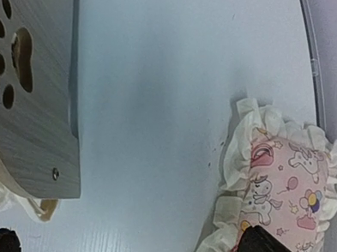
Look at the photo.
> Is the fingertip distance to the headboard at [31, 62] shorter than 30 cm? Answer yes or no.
Yes
